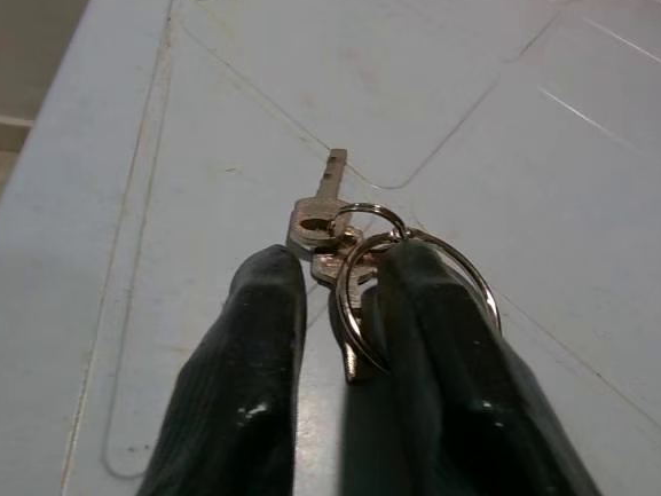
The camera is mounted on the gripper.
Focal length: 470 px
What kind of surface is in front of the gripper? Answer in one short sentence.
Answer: It is a smooth, pale grey or white surface with some scuffs and thin lines on it.
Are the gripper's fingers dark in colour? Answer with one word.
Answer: Yes
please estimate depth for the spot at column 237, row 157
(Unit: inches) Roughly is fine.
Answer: approximately 5 in
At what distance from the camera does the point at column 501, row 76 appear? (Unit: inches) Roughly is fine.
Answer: approximately 7 in
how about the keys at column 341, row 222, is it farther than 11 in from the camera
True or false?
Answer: false
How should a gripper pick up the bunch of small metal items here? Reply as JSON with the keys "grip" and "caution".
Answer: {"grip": "pinch the ring or a key head gently between the fingertips", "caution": "lift slowly, as the loose pieces can swing or slip"}
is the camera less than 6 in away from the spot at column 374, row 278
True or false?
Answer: true
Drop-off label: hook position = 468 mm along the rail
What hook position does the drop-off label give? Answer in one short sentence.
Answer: The label gives a hook position of 468 mm along the rail.
